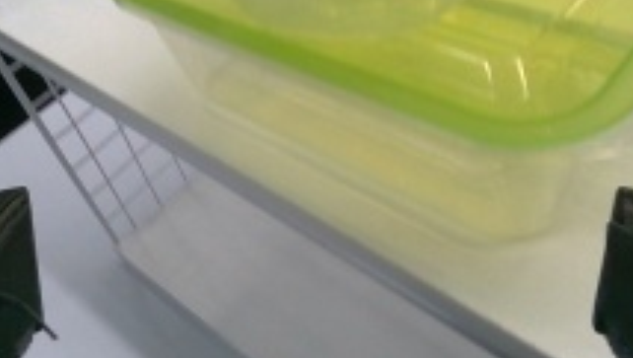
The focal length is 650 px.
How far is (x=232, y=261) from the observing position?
0.403 meters

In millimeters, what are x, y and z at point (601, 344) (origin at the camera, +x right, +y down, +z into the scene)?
(59, 35, 140)

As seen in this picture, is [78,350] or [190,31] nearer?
[190,31]

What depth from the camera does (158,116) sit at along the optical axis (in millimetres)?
215

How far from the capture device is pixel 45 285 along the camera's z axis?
17.14 inches

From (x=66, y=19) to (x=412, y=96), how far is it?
201mm

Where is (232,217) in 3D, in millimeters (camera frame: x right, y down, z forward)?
(-57, 26, 427)

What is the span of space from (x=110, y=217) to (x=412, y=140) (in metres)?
0.336

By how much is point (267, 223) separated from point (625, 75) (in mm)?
313

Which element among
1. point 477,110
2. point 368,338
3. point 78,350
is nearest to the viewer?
point 477,110

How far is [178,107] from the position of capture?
0.217 m

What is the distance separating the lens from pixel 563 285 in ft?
0.492

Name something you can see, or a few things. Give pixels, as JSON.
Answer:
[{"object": "lime-green lid", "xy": [465, 78]}]

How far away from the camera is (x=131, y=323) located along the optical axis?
40.3cm

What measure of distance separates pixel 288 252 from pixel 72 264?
16.2 cm

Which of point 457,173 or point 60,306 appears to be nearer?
point 457,173

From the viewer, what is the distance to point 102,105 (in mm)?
243

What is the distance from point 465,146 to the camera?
4.78 inches
